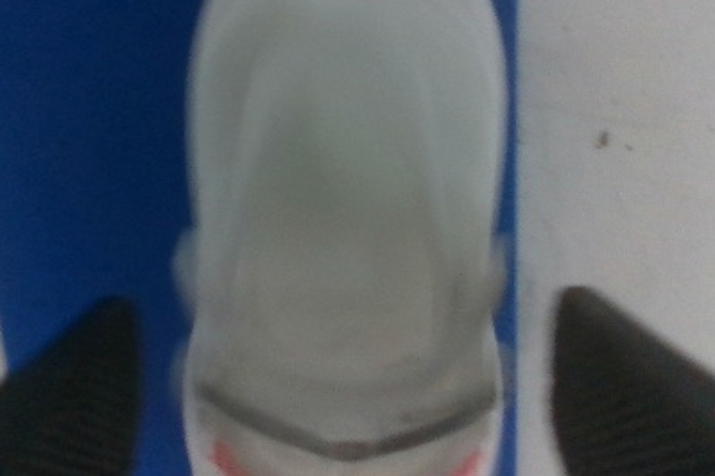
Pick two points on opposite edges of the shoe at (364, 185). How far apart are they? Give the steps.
Physical size ≈ 5.4 cm
Edges: (192, 185), (499, 185)
Size in the image = 499 - 192 = 307 px
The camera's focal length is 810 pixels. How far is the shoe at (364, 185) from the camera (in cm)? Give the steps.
Depth = focal length * physical size / size in the image = 810 * 5.4 / 307 = 14.2 cm
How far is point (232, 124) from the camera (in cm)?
13.6
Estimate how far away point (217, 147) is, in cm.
13.8
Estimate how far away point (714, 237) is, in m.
0.15
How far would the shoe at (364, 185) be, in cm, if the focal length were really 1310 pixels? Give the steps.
Depth = focal length * physical size / size in the image = 1310 * 5.4 / 307 = 23.0 cm
